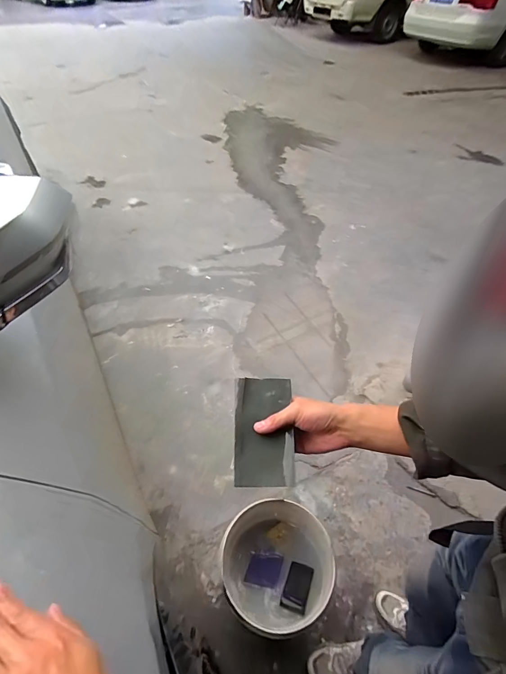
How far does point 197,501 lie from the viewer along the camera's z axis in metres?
1.394

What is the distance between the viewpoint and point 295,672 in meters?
1.072

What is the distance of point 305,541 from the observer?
1112 millimetres

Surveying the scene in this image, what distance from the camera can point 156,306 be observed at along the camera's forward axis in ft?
6.832

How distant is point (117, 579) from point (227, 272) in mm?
1883

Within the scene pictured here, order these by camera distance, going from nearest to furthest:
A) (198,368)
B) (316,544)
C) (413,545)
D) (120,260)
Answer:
(316,544), (413,545), (198,368), (120,260)

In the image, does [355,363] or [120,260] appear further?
[120,260]

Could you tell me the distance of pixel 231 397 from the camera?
1701 millimetres

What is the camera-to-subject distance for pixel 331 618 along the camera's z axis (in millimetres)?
1134

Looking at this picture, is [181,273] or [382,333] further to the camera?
[181,273]

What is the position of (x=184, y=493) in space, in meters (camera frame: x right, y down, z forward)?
(-0.279, 0.643, 1.410)

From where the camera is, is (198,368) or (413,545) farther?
(198,368)

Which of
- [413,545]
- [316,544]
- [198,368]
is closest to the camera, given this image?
[316,544]

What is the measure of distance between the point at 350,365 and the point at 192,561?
1145mm

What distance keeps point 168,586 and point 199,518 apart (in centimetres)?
23.2

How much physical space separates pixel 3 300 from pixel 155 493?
1.173 meters

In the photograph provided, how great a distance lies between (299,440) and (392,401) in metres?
1.305

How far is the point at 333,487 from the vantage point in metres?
1.420

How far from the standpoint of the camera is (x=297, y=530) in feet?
3.754

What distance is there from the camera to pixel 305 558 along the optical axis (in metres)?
1.065

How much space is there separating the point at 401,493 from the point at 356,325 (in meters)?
0.911

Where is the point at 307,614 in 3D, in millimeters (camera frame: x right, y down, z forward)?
(145, 739, 915)

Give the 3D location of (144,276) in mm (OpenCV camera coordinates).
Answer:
(-687, -387, 2184)
